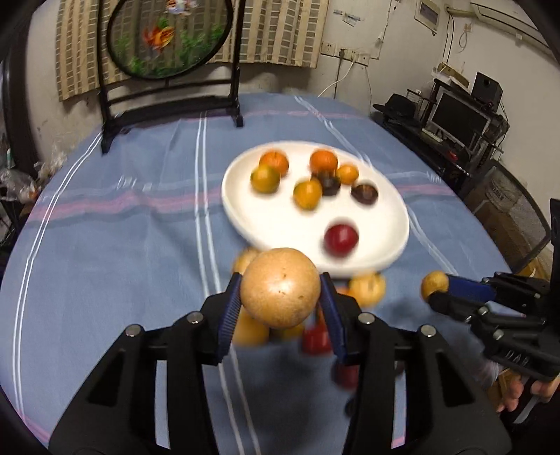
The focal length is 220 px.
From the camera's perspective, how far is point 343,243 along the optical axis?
21.0cm

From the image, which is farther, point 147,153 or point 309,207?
point 147,153

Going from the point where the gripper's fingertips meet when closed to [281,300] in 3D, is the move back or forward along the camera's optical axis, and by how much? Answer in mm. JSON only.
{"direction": "back", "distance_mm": 34}

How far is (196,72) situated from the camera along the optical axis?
0.843 m

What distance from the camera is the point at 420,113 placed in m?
1.220

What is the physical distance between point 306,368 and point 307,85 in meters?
1.288

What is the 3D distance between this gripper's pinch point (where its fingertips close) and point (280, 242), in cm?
11.0

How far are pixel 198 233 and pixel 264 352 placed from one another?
0.153m

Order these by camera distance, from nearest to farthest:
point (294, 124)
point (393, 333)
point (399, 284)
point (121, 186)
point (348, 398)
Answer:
point (393, 333) → point (348, 398) → point (399, 284) → point (121, 186) → point (294, 124)

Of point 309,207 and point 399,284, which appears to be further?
point 309,207

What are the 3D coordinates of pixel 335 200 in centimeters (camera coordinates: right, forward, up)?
(8.1, 30.6, 3.3)

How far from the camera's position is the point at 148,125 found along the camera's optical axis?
1.425ft

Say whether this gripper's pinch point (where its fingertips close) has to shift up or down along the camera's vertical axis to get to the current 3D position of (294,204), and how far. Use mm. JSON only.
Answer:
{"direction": "up", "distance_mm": 59}

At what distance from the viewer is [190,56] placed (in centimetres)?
35.2

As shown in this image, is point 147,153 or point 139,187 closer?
point 139,187

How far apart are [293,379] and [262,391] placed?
2.8 cm

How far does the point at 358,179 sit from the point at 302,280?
285mm

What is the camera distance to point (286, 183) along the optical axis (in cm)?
31.6

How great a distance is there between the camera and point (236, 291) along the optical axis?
10.8 cm

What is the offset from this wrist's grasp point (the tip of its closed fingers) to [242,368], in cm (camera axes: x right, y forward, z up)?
(-3.1, 1.9, -8.8)

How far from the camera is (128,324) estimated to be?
15.2 cm

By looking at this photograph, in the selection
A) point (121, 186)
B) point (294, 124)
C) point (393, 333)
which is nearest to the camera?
point (393, 333)

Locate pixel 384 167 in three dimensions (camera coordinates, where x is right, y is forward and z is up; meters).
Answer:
(0.213, 0.393, 0.113)

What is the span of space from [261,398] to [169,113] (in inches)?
22.28

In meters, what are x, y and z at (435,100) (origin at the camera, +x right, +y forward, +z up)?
(1.128, 1.057, 0.885)

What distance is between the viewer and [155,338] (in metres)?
0.067

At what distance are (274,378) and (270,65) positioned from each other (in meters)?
1.249
